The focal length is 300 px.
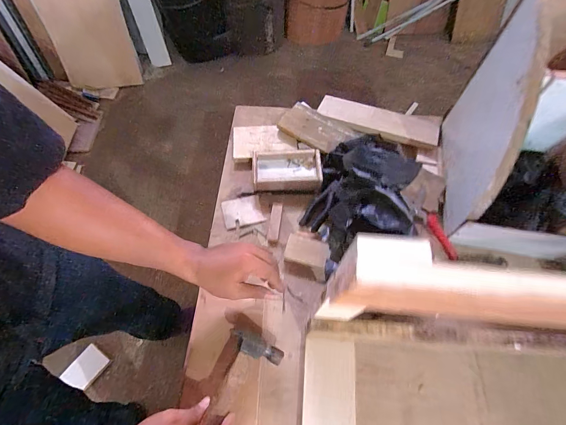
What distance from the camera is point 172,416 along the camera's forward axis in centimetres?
38.5

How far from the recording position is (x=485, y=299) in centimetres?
19.4

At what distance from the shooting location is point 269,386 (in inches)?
18.90

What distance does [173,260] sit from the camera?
0.423 meters

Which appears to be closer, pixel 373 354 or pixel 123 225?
pixel 123 225

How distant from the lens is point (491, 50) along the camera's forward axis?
0.506 m

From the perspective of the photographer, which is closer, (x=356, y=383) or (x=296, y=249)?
(x=356, y=383)

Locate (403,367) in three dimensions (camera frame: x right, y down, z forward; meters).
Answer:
(0.198, 0.254, 0.487)

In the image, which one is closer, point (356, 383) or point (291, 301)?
point (356, 383)

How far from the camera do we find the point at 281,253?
573 millimetres

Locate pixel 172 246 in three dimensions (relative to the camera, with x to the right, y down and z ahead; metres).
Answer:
(-0.157, 0.048, 0.422)

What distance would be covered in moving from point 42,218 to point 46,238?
0.029m

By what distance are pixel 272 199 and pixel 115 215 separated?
310mm

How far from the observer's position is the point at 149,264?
16.54 inches

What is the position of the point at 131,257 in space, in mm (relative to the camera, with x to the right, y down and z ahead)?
(-210, 62, 411)

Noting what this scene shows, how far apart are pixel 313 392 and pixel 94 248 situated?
0.399m

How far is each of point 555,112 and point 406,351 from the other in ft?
1.415

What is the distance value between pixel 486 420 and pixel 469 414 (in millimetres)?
24

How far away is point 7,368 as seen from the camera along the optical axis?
0.418 metres

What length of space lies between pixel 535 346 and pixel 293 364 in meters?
0.357

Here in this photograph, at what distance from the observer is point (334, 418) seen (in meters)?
0.465
